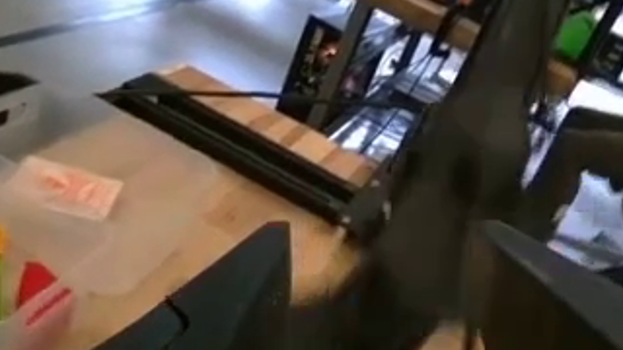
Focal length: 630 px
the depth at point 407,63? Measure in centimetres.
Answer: 300.9
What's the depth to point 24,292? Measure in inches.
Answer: 18.1
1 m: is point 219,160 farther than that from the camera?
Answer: No.
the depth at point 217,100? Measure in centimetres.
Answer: 87.5
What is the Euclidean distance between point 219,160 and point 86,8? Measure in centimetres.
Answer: 268.4
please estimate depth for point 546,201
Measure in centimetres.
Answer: 234.2
